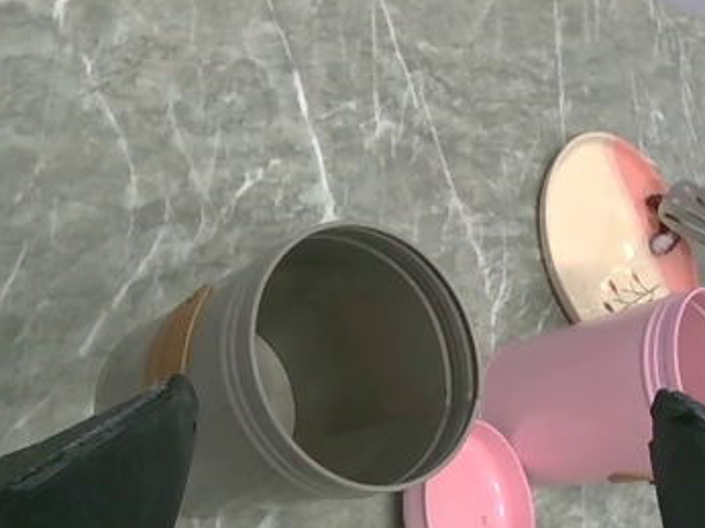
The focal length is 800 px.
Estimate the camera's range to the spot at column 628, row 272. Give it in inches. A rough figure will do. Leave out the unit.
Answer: 26
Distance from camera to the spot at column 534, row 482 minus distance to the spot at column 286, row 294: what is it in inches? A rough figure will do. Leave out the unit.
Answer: 6
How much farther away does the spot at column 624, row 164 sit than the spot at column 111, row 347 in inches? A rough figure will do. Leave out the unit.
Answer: 12
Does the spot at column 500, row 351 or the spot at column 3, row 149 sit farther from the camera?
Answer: spot at column 500, row 351
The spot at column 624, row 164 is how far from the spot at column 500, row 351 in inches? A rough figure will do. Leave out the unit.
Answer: 10
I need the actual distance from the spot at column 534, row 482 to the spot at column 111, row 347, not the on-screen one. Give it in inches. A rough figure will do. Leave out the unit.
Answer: 11
